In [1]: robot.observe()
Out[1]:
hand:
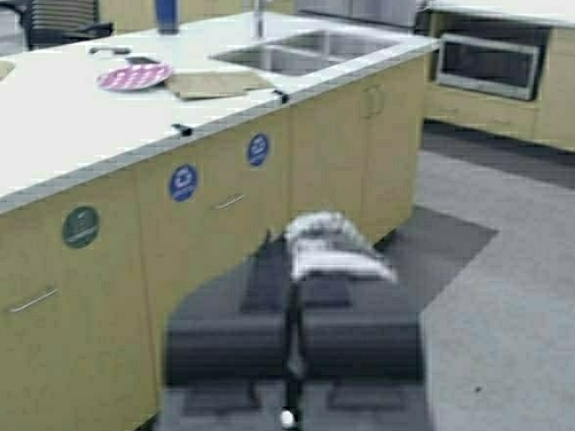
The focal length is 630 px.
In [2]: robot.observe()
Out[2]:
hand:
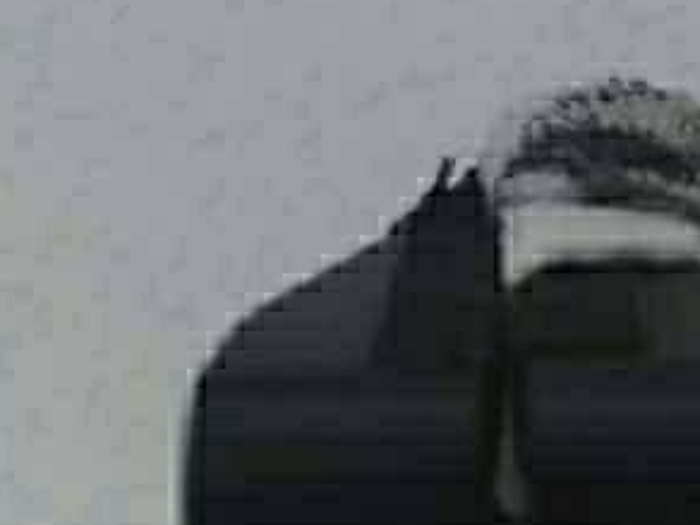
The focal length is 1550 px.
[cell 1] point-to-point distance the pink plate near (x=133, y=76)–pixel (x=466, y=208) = 1.86 m
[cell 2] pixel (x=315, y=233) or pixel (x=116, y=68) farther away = pixel (x=116, y=68)
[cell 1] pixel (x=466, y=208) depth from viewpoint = 3.05 m
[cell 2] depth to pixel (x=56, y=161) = 0.41 m
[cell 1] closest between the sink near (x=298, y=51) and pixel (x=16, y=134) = pixel (x=16, y=134)
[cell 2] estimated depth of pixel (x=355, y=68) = 0.40 m
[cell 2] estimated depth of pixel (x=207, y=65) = 0.42 m
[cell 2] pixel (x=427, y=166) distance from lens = 0.37 m
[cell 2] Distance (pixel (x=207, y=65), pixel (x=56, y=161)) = 0.05 m
